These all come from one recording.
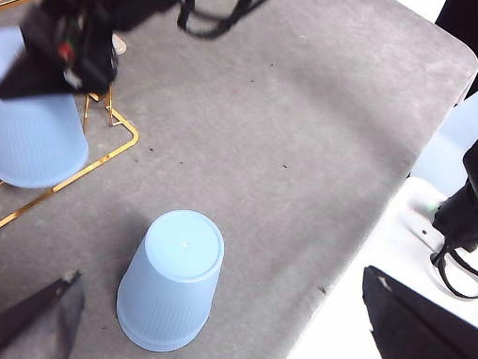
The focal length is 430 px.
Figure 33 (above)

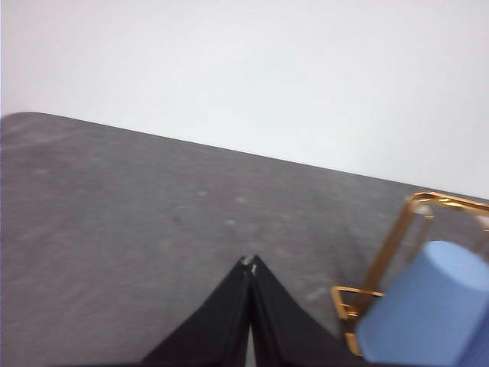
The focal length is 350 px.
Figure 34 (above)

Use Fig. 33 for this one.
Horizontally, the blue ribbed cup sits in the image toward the left.
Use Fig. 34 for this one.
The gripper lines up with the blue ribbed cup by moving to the right.
